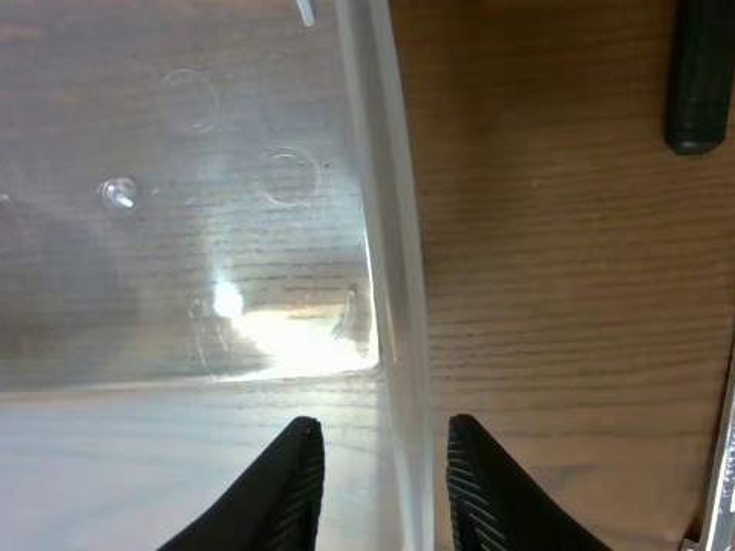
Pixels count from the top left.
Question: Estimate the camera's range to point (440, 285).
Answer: 18.4 centimetres.

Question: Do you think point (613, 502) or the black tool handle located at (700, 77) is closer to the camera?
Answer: The black tool handle located at (700, 77).

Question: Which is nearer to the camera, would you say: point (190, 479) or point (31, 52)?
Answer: Point (31, 52).

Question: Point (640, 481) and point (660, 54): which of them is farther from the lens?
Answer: Point (640, 481).

